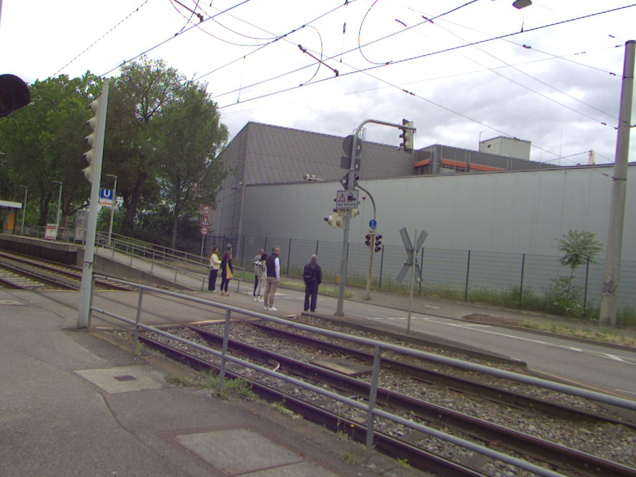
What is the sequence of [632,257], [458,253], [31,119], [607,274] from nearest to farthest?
[607,274], [632,257], [458,253], [31,119]

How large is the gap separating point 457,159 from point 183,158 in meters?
25.9

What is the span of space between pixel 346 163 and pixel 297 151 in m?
4.90

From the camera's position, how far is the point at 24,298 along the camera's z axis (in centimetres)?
1049

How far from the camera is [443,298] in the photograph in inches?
993

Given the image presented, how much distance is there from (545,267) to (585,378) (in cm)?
1765

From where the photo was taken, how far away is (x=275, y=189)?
39010 millimetres

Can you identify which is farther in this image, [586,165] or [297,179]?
[297,179]

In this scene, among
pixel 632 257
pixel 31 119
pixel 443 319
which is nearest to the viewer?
pixel 443 319

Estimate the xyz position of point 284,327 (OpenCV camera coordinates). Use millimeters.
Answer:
(-831, 2060, 11383)

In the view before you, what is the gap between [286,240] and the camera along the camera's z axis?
1482 inches

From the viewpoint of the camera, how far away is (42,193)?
5784cm

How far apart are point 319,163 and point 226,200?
37.2 ft

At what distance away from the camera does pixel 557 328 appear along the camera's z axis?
17.7 m

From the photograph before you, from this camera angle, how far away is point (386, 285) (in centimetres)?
2752

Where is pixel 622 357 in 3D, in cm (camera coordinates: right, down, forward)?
(773, 294, 1308)

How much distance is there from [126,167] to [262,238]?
1249 centimetres

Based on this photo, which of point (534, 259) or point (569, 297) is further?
point (534, 259)

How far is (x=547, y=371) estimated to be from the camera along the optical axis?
363 inches

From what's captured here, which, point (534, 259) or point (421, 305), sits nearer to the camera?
point (421, 305)

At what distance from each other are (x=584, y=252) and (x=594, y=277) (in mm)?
1204

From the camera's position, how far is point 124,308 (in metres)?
10.9

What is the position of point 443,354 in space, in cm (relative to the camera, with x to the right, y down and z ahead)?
(251, 227, 1002)
